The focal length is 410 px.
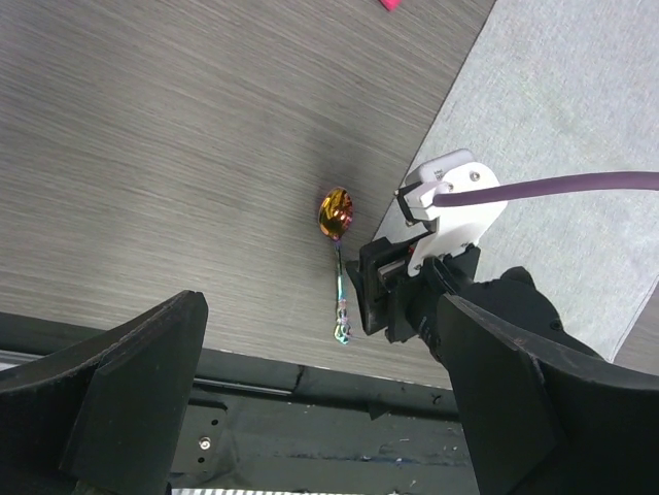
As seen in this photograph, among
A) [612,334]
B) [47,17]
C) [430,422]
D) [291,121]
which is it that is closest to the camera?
[47,17]

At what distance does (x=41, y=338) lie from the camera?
316mm

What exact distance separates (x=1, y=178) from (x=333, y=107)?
0.257 metres

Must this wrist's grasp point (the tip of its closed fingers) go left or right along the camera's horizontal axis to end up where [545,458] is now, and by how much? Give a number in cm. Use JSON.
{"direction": "right", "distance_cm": 4.5}

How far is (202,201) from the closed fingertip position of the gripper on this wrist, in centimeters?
22.0

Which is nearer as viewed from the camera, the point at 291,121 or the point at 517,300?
the point at 517,300

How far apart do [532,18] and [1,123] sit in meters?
0.486

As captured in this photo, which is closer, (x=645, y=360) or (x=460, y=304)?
(x=460, y=304)

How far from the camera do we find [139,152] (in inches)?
12.15

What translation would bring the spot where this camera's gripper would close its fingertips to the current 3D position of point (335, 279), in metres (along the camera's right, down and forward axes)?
(0.008, 0.012, 0.251)

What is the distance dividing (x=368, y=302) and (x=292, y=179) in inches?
5.11

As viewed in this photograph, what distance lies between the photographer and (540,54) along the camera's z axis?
434mm

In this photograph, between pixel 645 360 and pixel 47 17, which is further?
pixel 645 360

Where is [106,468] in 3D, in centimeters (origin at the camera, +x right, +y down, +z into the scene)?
(-4.6, 4.5, 8.2)

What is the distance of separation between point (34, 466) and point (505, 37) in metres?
0.486

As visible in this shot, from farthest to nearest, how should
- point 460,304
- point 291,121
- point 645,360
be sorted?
1. point 645,360
2. point 291,121
3. point 460,304

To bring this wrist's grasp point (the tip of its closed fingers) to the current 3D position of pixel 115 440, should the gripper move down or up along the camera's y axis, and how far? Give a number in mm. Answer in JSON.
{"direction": "down", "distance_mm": 22}

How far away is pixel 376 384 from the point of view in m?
0.465

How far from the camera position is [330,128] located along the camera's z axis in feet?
1.191

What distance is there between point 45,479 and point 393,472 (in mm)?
497

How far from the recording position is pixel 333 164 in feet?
1.221

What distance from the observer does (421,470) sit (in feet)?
1.667

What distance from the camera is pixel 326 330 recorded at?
0.410 metres

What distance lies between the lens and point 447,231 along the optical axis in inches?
10.05

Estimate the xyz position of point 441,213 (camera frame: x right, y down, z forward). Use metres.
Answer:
(0.066, -0.021, 0.242)

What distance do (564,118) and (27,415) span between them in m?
0.548

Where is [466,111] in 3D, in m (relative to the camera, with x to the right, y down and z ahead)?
(0.141, -0.142, 0.414)
